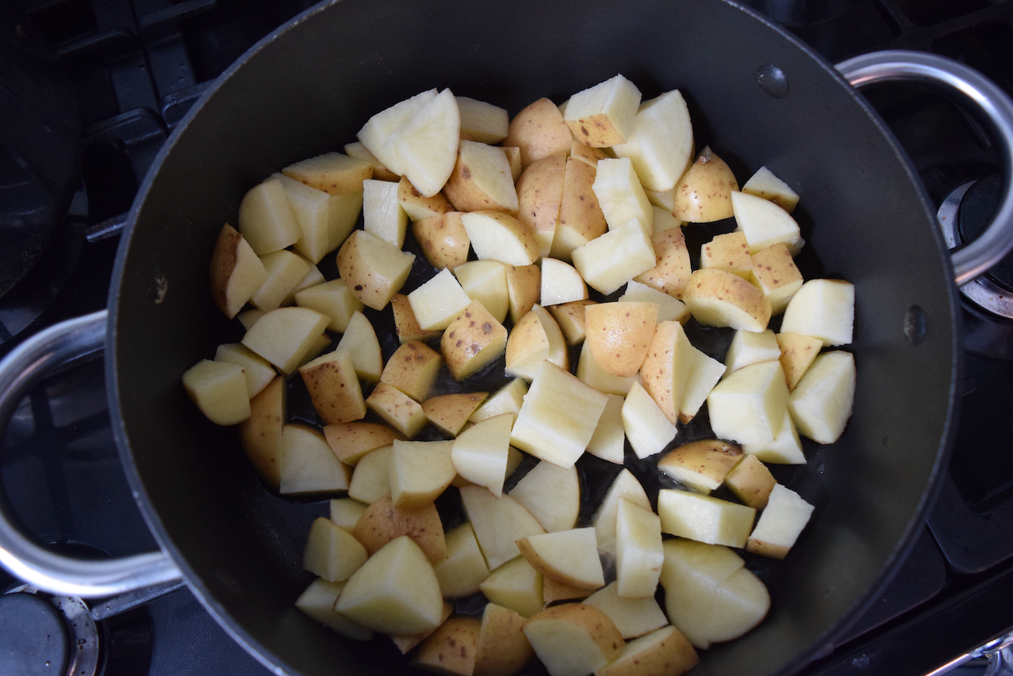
Along the viewing direction, how far away is the potato chunk with skin seen at (234, 271)?
A. 30.5 centimetres
B. 49.8 centimetres
A
how far is it the potato chunk with skin seen at (234, 271) to the peeled potato cube seen at (393, 591)
A. 9.0 centimetres
B. 13.0 centimetres
B
Let me know the depth of the peeled potato cube seen at (393, 591).
A. 13.2 centimetres
B. 26.6 centimetres
C. 53.6 centimetres
B
What distance separates the diced potato seen at (557, 415) from the camera?
A. 29.5 centimetres
B. 18.5 centimetres
A
How far does the camera sit from the point at (824, 484)?
A. 79.1 centimetres
B. 49.6 centimetres
C. 31.1 centimetres
C
which is deeper the point at (488, 72) or the point at (328, 538)
A. the point at (488, 72)
B. the point at (328, 538)
A
